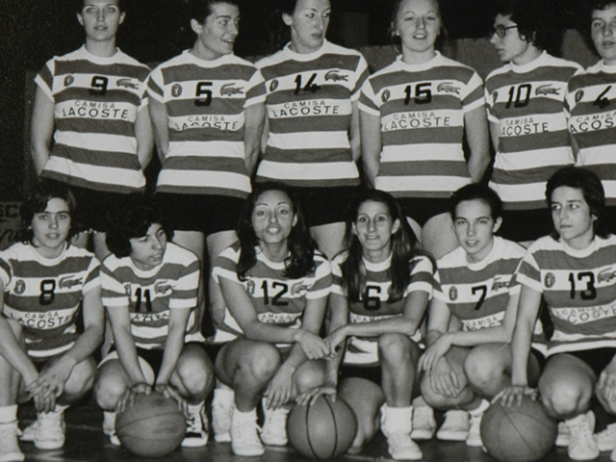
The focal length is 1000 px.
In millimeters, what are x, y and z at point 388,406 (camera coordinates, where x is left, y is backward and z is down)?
(-355, -4433, 776)

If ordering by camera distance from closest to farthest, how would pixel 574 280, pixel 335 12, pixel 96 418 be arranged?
pixel 574 280
pixel 96 418
pixel 335 12

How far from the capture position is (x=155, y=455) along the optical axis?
4.37m

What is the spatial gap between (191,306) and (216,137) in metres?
0.87

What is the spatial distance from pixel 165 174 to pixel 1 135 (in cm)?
1172

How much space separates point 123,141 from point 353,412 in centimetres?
186

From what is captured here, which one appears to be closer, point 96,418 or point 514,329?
point 514,329

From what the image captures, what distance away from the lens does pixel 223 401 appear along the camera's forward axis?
4857mm

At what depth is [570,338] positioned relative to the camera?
443 centimetres

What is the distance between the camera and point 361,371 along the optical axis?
470 cm

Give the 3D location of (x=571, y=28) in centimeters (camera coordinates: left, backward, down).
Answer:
(-279, -1054, -215)

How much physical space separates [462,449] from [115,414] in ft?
5.13

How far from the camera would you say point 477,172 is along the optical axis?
16.3 ft

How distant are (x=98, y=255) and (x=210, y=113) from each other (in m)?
0.98

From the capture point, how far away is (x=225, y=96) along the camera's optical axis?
16.5 ft

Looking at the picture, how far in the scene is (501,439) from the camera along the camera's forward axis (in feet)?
13.3

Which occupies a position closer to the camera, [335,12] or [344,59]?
[344,59]

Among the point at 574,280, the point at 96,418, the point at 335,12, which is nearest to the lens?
the point at 574,280

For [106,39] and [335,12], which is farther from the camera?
[335,12]

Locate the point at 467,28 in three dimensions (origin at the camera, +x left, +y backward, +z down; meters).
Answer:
(-2.08, -13.06, -2.65)

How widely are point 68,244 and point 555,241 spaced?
2298 mm

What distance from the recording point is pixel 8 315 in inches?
188

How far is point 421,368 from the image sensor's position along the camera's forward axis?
448cm
